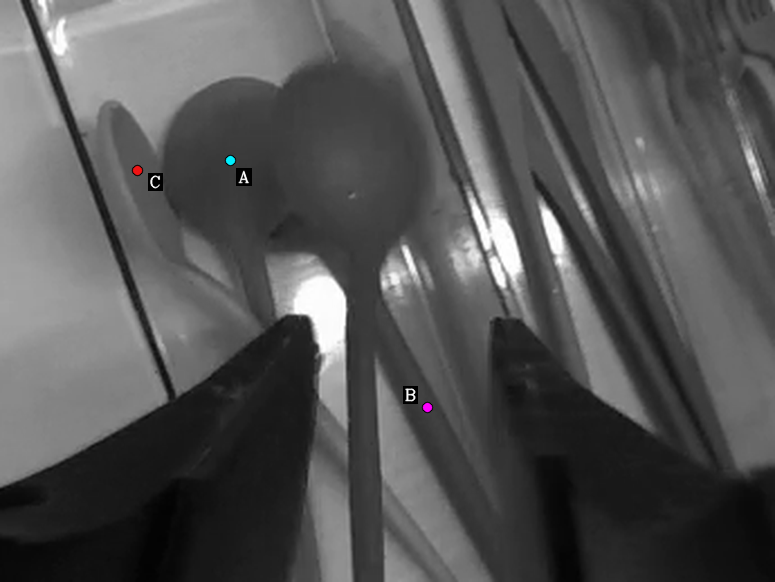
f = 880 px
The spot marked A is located 3.8 inches from the end effector's fingertips.
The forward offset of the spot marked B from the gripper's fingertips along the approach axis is 1.6 inches.
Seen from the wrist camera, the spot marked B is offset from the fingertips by 0.2 inches right.
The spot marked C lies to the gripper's left.
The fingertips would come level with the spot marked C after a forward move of 2.6 inches.
